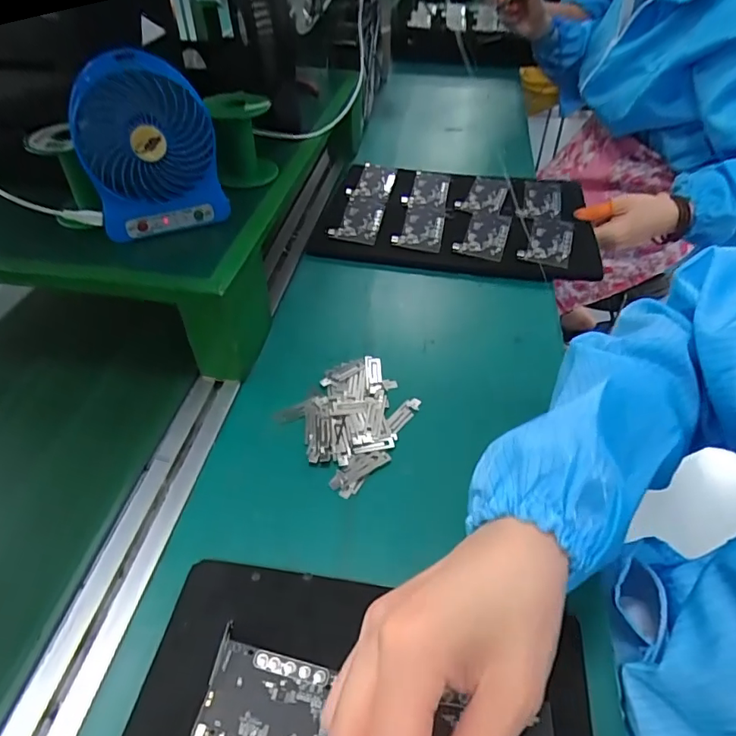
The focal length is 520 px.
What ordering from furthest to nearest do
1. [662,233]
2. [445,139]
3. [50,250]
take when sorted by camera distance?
[445,139] → [662,233] → [50,250]

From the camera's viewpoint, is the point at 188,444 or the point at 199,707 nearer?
the point at 199,707

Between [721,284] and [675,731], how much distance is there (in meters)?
0.252

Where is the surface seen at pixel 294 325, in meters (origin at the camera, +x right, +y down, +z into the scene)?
(-0.080, -0.045, 0.561)

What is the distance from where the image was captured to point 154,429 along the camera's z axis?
522 mm

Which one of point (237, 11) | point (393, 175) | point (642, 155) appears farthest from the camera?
point (642, 155)

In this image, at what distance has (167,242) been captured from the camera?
1.502 ft

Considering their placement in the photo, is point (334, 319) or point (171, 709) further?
point (334, 319)

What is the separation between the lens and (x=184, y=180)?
433 mm

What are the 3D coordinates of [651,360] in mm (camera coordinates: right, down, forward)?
(172, -4, 313)

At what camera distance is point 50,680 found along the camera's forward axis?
12.02 inches

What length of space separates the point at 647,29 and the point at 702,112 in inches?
5.50

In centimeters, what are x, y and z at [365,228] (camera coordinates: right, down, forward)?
(-0.3, -17.2, 64.2)

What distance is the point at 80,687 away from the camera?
306mm

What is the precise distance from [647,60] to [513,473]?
759 mm

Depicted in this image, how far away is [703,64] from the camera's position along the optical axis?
0.651m

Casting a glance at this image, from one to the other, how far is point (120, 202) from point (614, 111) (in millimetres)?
732

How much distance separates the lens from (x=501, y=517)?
0.248m

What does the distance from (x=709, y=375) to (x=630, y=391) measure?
0.205 ft

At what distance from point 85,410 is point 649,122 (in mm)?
836

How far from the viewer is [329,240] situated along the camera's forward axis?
63.1 centimetres

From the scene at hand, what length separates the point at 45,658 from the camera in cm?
31.0
